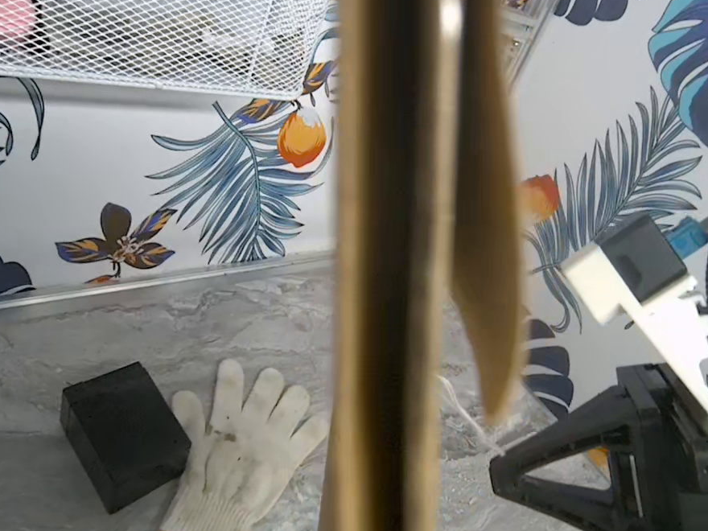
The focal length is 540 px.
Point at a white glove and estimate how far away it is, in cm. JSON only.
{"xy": [245, 457], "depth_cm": 53.4}
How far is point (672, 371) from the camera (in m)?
0.252
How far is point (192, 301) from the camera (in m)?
0.667
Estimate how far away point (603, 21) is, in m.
0.749
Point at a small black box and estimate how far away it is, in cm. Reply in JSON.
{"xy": [127, 437], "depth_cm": 46.6}
